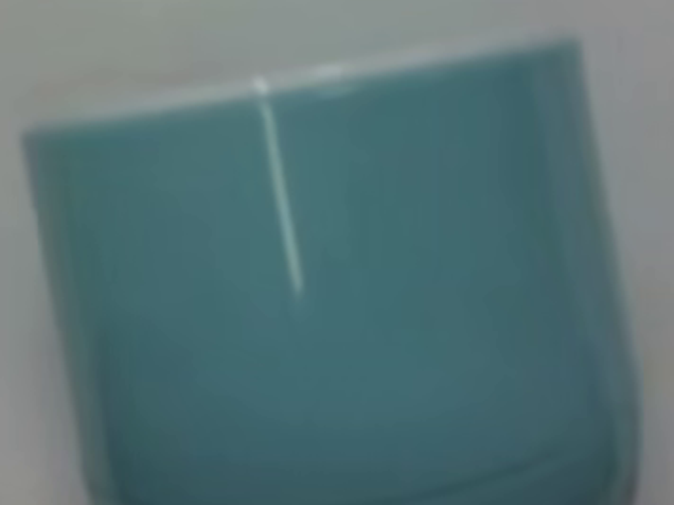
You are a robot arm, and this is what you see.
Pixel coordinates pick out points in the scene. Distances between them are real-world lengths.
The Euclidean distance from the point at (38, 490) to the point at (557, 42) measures 122 mm.
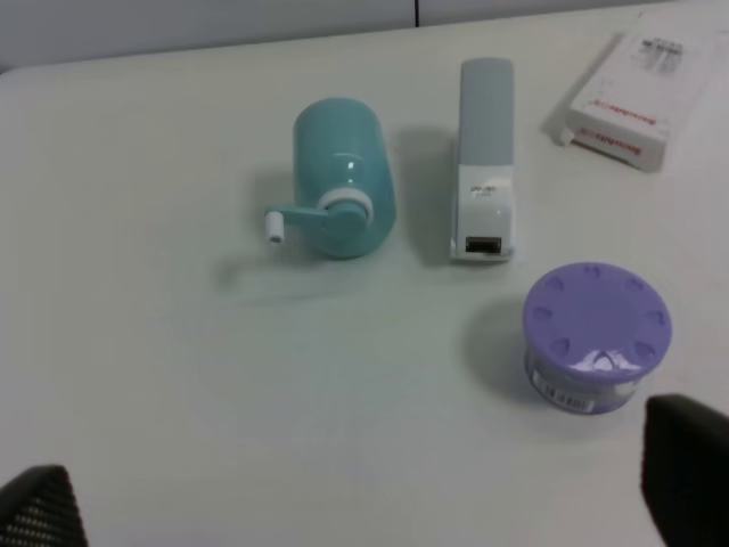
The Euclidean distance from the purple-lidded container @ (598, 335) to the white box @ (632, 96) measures 240 mm.
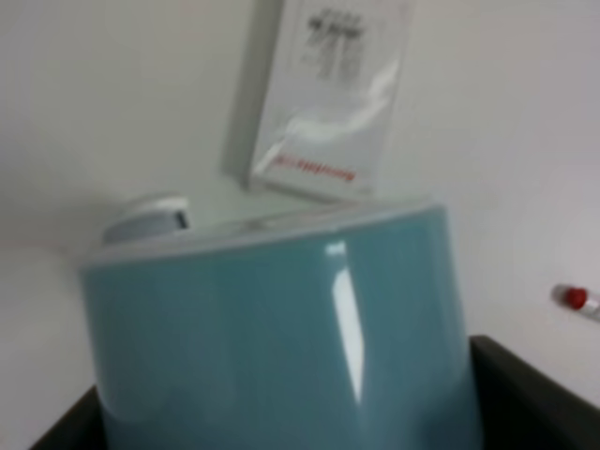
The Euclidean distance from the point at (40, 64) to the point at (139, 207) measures 113 mm.
